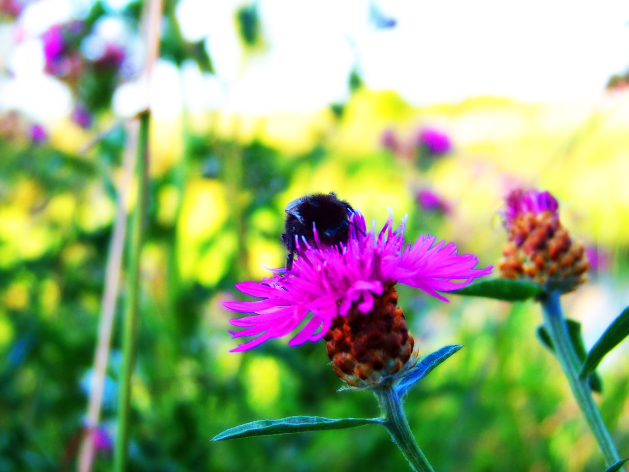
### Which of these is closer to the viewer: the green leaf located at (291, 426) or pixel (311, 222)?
the green leaf located at (291, 426)

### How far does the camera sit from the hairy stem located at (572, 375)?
about 0.14 m

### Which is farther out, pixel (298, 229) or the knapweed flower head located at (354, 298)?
pixel (298, 229)

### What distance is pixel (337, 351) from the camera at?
about 0.14 m

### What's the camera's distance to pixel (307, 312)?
about 0.14 m

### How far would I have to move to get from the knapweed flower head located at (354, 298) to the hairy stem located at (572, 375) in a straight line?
about 0.04 m

